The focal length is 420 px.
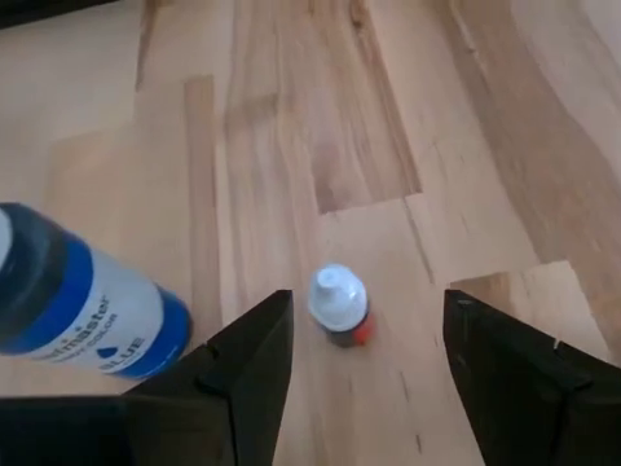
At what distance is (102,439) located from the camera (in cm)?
3.7

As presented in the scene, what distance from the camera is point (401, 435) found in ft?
0.44

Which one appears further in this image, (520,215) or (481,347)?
(520,215)

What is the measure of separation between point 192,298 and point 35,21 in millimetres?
232

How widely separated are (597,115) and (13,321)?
21.3cm

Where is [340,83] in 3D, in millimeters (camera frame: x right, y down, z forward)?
(15, -73, 205)

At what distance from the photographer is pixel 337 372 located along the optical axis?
147mm

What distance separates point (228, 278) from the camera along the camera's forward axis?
0.562 ft

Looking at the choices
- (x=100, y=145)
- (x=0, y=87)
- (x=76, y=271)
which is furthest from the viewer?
(x=0, y=87)

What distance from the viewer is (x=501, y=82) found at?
187 mm

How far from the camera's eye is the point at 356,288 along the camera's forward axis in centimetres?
12.0

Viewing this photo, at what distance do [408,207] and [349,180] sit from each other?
2.8 centimetres

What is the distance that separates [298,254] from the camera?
0.17 m

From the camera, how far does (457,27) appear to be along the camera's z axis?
0.21m

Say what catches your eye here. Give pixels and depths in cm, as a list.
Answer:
- blue-labelled bottle [35, 304]: 9.8 cm
- small bottle [338, 307]: 11.8 cm

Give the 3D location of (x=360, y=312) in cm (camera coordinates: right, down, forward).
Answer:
(1.5, 2.4, 12.4)

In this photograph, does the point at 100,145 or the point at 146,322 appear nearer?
the point at 146,322

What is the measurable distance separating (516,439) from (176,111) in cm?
20.5
